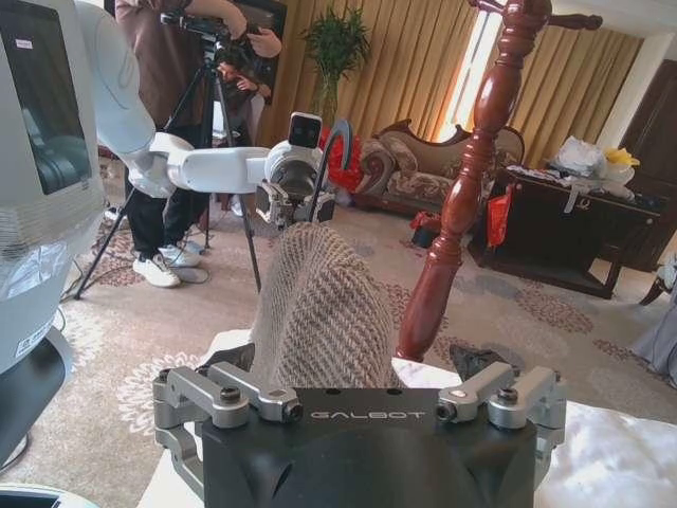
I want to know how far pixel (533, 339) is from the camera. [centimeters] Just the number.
253.1

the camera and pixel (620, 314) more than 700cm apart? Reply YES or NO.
NO

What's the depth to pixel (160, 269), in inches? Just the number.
82.7

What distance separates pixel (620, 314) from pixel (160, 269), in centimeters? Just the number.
335.0

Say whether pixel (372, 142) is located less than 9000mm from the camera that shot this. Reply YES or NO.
YES

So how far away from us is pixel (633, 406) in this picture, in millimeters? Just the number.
2100

